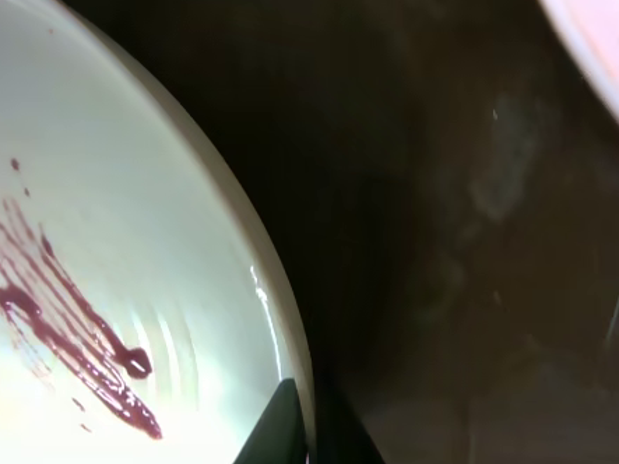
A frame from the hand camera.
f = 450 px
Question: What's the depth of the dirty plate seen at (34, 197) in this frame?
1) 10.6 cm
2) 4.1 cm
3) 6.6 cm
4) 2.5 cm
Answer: 1

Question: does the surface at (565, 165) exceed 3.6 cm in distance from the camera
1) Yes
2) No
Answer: 1

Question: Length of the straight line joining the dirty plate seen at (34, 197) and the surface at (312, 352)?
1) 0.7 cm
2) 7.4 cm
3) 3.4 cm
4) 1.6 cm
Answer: 2

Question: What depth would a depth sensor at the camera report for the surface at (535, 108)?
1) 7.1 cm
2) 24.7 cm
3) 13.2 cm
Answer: 1

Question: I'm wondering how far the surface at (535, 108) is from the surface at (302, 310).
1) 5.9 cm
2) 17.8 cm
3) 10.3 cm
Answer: 1

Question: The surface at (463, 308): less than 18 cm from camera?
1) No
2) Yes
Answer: 2

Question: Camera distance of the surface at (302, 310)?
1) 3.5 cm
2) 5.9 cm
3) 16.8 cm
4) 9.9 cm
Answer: 4

